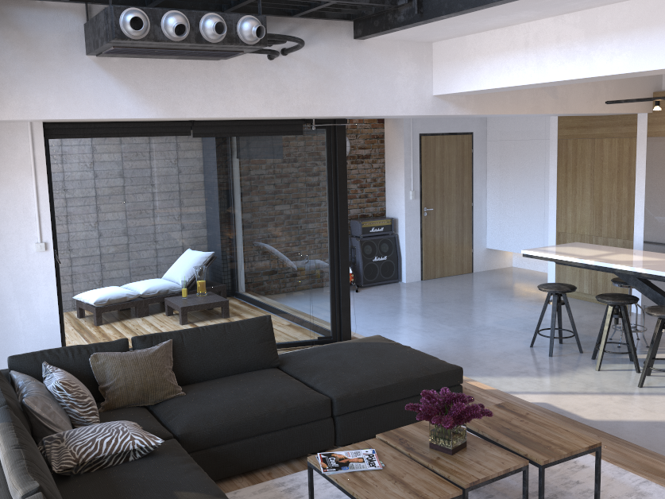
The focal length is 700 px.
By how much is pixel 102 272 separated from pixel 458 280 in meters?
5.71

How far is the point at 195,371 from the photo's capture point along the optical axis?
4.43 metres

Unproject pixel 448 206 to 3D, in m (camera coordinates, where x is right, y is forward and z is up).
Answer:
(1.71, 10.43, 0.63)

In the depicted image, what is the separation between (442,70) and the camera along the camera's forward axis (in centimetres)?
601

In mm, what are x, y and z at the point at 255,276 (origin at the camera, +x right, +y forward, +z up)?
(-694, 6329, -239)

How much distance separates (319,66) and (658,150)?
423 centimetres

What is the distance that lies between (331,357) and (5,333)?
2316 millimetres

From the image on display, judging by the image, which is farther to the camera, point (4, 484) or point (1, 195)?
point (1, 195)

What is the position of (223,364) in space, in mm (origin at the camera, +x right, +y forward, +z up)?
(-701, 4528, -739)

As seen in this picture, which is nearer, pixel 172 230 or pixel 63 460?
pixel 63 460

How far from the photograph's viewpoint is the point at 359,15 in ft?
18.0

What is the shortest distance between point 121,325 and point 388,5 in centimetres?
345

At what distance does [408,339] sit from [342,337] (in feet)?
3.39

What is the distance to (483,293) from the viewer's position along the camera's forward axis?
9.37 metres

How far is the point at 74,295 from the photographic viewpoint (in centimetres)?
597

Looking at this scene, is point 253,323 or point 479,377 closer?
point 253,323

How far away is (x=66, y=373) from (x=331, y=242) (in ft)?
10.1

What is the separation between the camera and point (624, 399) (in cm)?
553

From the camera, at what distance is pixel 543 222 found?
9.89m

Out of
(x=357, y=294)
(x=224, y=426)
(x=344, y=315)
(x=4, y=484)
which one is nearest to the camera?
(x=4, y=484)

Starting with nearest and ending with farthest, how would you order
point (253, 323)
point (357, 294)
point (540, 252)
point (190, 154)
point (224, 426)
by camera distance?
point (224, 426), point (253, 323), point (190, 154), point (540, 252), point (357, 294)

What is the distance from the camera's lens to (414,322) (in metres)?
8.01

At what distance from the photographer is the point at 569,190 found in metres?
8.78
